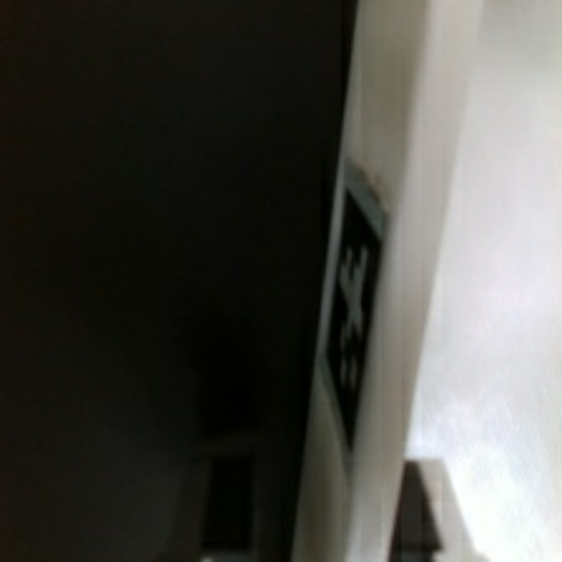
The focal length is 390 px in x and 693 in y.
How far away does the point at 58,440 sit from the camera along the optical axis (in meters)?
0.08

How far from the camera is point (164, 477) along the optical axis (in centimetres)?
8.7

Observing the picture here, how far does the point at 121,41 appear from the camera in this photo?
7.0 centimetres

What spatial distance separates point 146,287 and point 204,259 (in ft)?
0.04

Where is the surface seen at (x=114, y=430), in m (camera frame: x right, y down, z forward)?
(-0.036, 0.018, 0.084)

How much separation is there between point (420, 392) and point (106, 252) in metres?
0.07

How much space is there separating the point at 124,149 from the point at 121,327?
0.80 inches

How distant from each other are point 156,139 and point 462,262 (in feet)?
0.21

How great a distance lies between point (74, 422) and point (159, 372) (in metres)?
0.02

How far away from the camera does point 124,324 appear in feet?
0.26

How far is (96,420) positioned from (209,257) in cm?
3.1

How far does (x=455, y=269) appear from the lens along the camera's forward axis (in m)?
0.08

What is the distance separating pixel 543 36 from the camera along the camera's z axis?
76 mm

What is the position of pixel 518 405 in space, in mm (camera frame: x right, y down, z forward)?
(53, 17, 91)

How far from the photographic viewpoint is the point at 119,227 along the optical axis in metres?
0.08

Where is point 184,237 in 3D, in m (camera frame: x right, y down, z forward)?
(-0.020, -0.004, 0.077)

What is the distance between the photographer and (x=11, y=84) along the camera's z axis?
0.07 meters

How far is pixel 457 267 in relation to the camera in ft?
0.27
